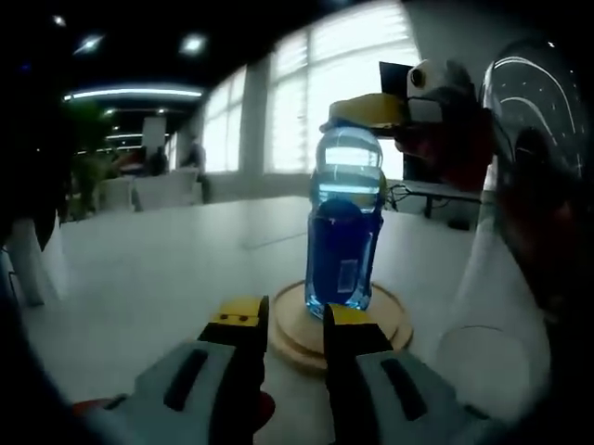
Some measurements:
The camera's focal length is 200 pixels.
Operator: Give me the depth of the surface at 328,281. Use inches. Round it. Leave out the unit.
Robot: 7
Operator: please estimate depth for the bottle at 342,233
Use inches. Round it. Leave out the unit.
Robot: 6
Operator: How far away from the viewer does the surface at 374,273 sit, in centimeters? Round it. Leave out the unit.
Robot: 32
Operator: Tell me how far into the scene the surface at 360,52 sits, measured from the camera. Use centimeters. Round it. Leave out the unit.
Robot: 123
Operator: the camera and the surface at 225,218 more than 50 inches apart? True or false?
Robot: false
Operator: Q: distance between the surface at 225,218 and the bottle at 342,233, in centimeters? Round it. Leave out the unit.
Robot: 64
